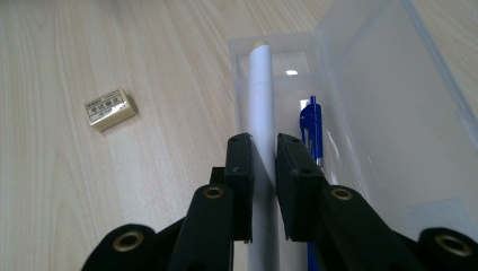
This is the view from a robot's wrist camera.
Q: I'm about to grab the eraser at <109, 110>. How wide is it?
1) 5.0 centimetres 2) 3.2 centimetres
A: 2
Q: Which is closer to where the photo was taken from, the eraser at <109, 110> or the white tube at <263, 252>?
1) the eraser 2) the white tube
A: 2
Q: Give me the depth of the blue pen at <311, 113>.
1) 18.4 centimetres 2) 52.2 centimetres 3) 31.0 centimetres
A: 1
